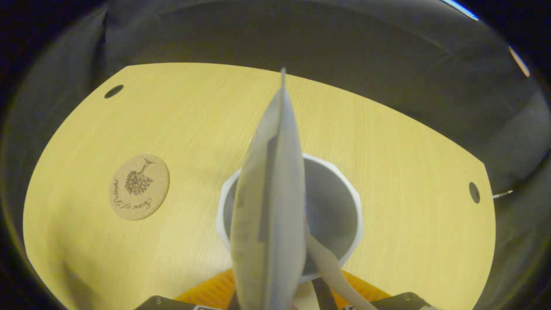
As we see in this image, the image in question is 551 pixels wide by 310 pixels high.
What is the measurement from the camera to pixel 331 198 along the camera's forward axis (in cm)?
12.2

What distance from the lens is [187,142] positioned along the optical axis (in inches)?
9.38

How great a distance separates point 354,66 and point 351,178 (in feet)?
0.815

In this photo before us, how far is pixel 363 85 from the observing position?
32.9cm

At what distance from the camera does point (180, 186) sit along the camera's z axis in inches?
7.81

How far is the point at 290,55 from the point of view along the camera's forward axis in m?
0.329

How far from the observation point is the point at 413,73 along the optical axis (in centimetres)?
25.6

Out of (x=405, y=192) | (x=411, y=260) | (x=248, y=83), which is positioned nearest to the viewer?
(x=411, y=260)

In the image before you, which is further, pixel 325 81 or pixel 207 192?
pixel 325 81

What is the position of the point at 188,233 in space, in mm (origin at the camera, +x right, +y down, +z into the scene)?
(-93, 90, 167)

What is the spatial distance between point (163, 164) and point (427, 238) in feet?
1.245

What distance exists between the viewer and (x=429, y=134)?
31.2 centimetres

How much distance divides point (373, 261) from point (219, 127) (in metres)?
0.280

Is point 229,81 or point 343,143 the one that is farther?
point 229,81

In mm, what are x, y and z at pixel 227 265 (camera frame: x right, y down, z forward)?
(-50, 121, 152)

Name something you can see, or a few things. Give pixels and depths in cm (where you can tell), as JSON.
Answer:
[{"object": "white cup", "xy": [349, 197], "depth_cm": 10.5}, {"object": "wooden table", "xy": [187, 114], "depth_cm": 27.1}, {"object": "round cork coaster", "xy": [139, 186], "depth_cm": 18.6}, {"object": "toothpaste tube", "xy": [269, 226]}]

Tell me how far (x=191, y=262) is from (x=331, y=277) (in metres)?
0.150

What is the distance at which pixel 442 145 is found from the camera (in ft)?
0.971
